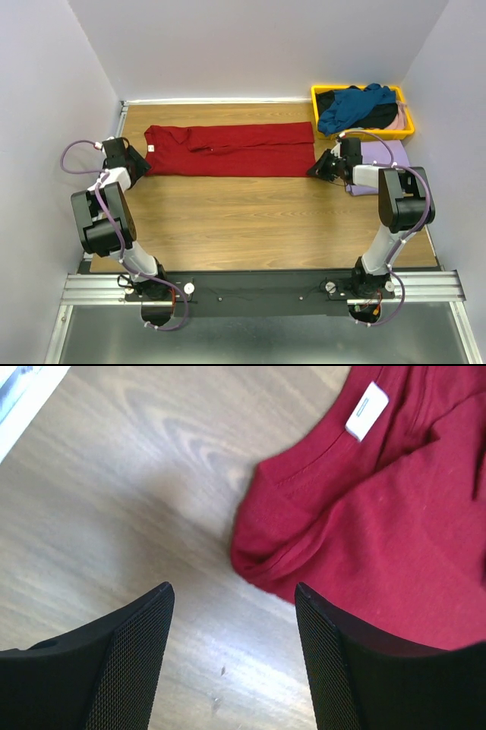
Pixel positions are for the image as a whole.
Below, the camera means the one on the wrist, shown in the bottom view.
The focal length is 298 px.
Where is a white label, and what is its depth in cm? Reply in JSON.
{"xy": [367, 411], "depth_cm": 17.8}
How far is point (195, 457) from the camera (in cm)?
16.3
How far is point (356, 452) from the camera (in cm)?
18.4
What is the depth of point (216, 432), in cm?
16.4
